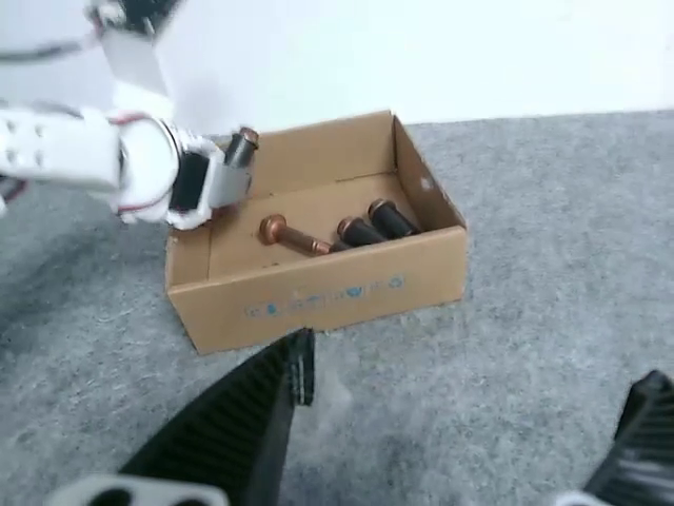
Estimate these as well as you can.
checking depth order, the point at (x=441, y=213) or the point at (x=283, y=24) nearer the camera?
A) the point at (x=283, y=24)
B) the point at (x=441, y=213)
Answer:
B) the point at (x=441, y=213)
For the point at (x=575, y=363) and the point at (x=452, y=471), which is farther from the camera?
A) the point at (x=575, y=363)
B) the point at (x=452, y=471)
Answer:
A) the point at (x=575, y=363)
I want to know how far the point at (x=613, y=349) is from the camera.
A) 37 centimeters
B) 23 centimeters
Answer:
B) 23 centimeters
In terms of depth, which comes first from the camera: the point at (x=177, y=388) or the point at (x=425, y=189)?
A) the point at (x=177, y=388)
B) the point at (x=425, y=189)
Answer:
A) the point at (x=177, y=388)
